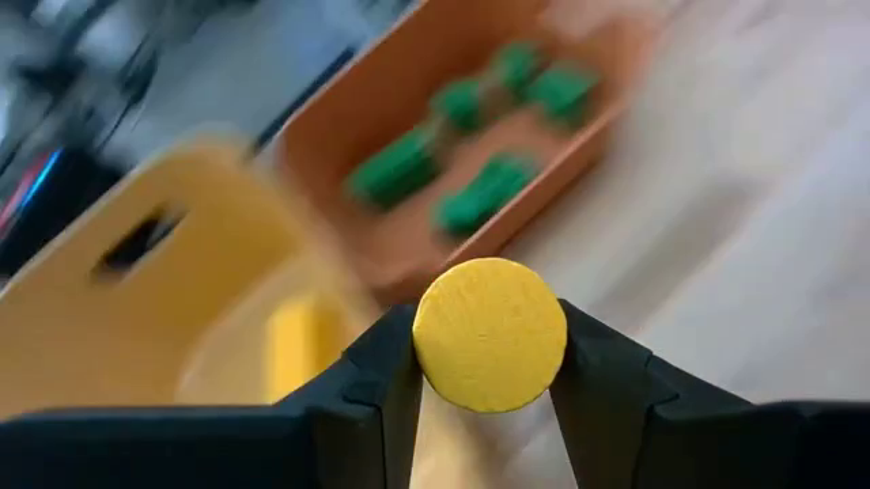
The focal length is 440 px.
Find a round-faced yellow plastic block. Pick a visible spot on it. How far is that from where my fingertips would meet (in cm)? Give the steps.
Where the fingertips would meet: at (479, 325), depth ≈ 11.0 cm
Round-faced yellow plastic block: at (490, 334), depth ≈ 8.3 cm
Ahead = object depth - fingertip depth = 8.3 - 11.0 = -2.7 cm
Right of the fingertips ≈ 0.0 cm
Down from the fingertips ≈ -0.3 cm
Straight-line distance = √(ahead² + right² + down²) = √((-2.7)² + 0.0² + (-0.3)²) = 2.7 cm
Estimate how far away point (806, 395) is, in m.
0.209
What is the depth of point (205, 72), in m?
2.176
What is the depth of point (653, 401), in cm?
6.0
